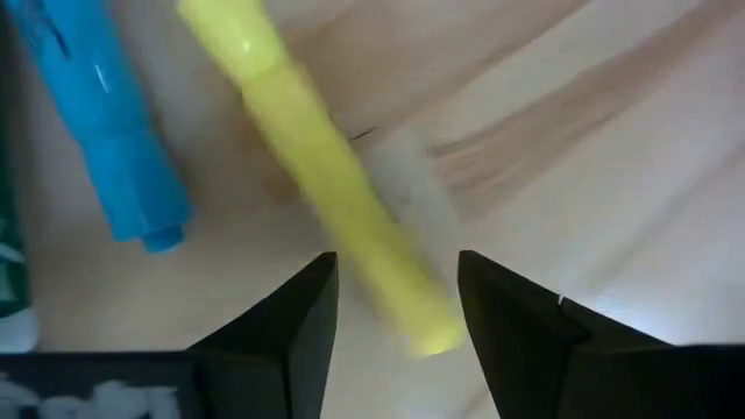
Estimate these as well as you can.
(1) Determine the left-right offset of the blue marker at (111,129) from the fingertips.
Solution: 6.5 centimeters left
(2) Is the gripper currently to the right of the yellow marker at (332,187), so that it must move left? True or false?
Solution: true
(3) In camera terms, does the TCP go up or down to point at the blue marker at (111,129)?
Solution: up
